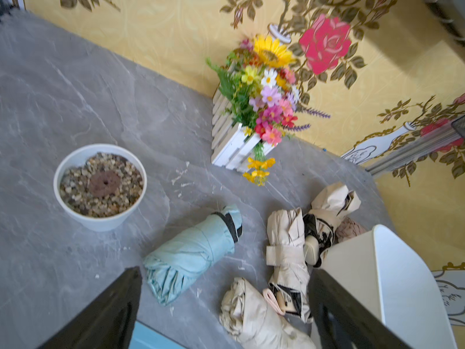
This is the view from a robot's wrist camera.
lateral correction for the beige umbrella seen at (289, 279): right
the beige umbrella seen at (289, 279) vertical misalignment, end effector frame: down 20.4 cm
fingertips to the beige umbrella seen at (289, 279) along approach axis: 14.4 cm
